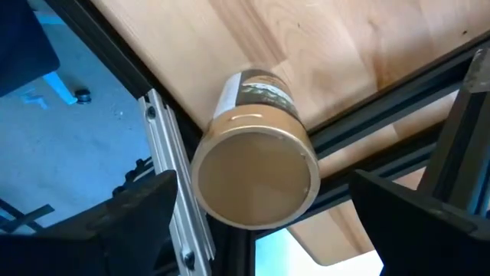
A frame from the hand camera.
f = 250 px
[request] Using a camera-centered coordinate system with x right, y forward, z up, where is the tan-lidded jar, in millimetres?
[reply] (6, 122, -19)
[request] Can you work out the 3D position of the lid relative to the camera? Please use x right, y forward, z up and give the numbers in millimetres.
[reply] (6, 127, -28)
